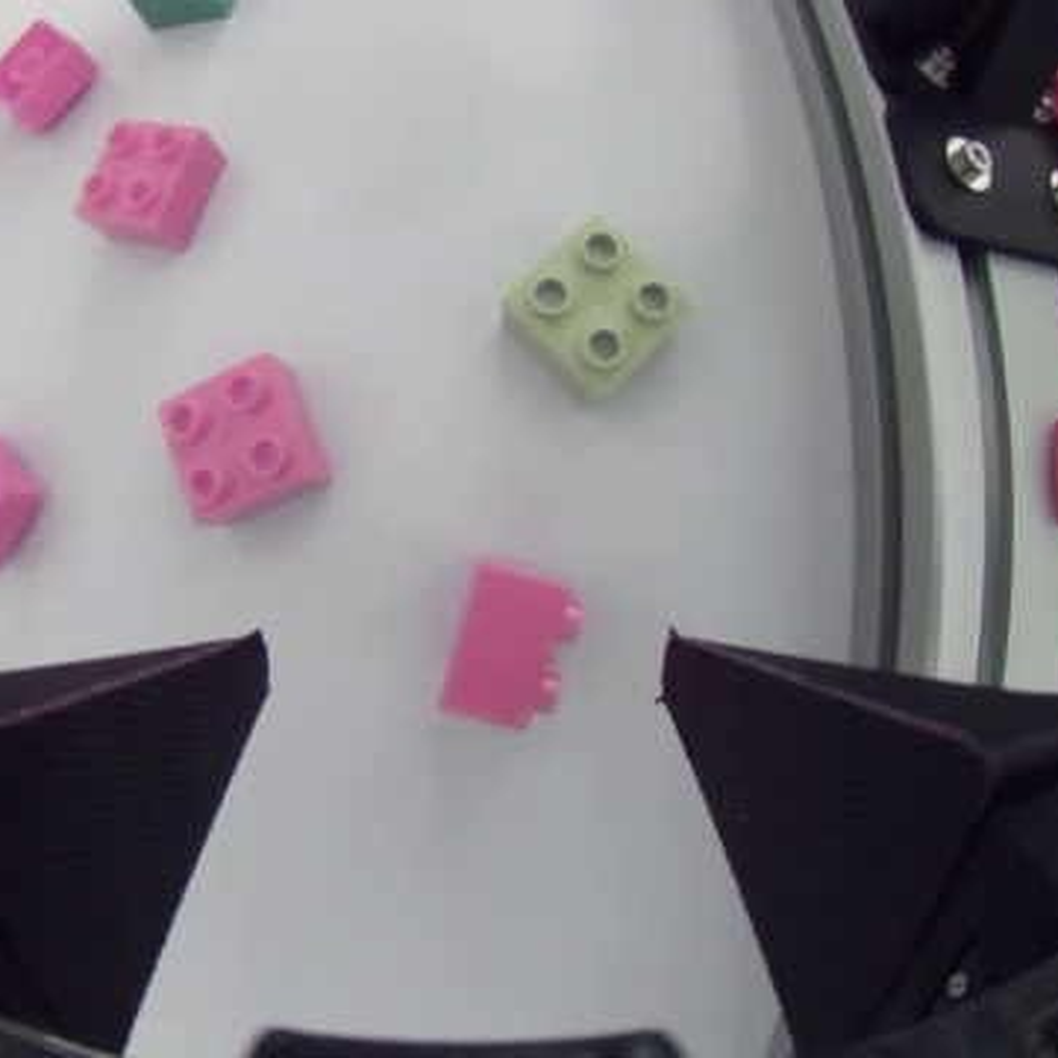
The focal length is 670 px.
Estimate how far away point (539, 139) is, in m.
0.164
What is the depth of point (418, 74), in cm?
16.7
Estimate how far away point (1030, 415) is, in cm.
11.6
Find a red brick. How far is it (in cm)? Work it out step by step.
Pixel: (512, 639)
Edges: (490, 722), (534, 572)
Size in the image = sqrt((534 - 490)**2 + (722 - 572)**2) = 156 px
Physical size ~ 3.2 cm
Distance = focal length * physical size / size in the image = 670 * 3.2 / 156 = 13.7 cm
